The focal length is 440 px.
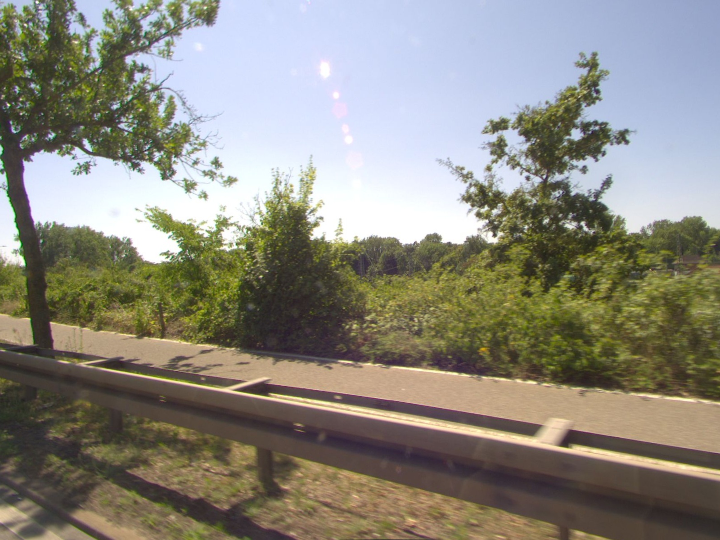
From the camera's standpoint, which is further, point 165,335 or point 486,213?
point 486,213

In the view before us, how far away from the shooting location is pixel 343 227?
804cm

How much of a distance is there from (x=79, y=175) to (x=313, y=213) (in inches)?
173

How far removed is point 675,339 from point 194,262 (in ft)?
40.7

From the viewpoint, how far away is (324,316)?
7813 millimetres

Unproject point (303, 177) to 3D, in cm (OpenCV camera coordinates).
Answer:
(-112, -175, 889)

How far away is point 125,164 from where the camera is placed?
31.0ft

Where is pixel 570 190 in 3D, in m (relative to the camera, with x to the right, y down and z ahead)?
(5.66, -2.05, 11.60)

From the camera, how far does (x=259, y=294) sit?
8.29 meters

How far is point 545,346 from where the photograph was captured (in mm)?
5382

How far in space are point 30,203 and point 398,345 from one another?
591cm

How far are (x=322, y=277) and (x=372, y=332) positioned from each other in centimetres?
172

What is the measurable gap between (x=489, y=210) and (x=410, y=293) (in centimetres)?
623

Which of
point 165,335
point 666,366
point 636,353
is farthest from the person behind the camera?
point 165,335

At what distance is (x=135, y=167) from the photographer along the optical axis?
8564 mm

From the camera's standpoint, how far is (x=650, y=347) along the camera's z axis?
500cm

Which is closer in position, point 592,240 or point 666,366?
point 666,366

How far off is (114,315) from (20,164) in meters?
6.21

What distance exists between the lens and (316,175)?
8.10 metres

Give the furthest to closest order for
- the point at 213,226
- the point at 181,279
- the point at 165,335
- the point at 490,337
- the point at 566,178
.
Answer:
the point at 181,279, the point at 213,226, the point at 566,178, the point at 165,335, the point at 490,337

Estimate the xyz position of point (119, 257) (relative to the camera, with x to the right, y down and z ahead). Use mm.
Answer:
(-7845, -392, 14998)

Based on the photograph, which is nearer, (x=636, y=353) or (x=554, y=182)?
(x=636, y=353)

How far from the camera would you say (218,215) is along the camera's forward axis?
42.6 feet
